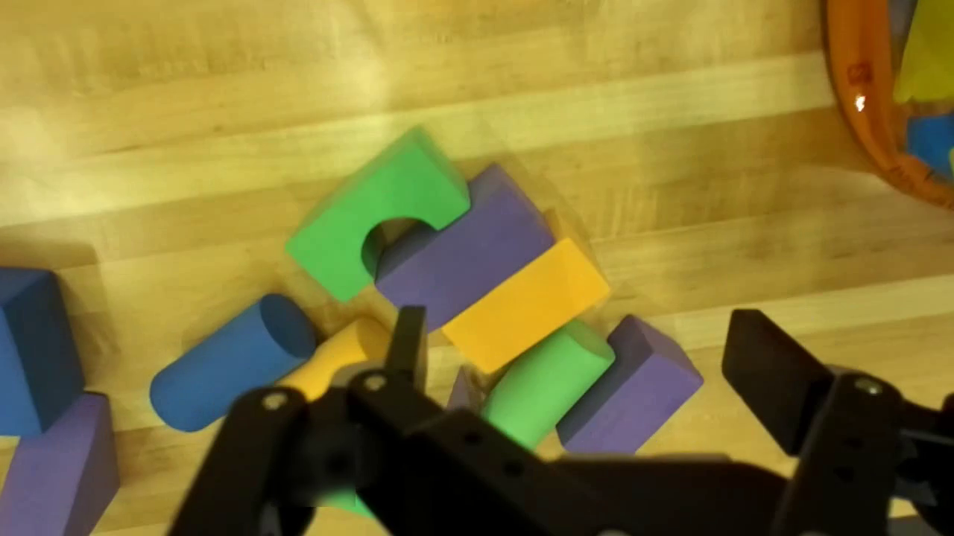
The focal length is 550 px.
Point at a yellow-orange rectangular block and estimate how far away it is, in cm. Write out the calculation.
Position in the image: (526, 307)
Opposite edges: (464, 355), (591, 263)
Apparent span = √((591 - 464)² + (355 - 263)²) = 157 px
Physical span ≈ 7.3 cm
Distance = focal length · physical span / apparent span = 550 · 7.3 / 157 = 25.6 cm
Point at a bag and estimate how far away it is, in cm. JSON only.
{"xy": [857, 45], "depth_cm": 22.7}
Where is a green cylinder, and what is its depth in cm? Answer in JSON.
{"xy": [549, 381], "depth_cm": 26.3}
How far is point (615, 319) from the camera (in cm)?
30.5
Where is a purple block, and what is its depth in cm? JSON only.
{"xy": [469, 253], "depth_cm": 23.6}
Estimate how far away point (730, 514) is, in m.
0.083
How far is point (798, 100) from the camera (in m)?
0.260
